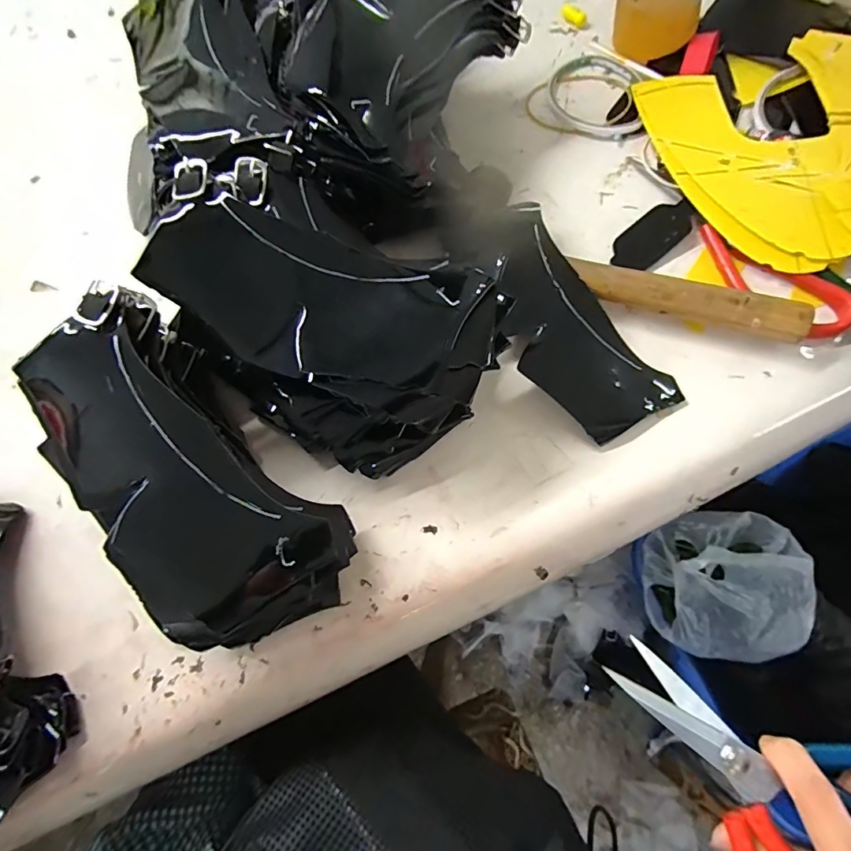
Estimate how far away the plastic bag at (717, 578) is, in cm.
70.4
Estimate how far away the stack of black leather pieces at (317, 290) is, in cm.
29.1
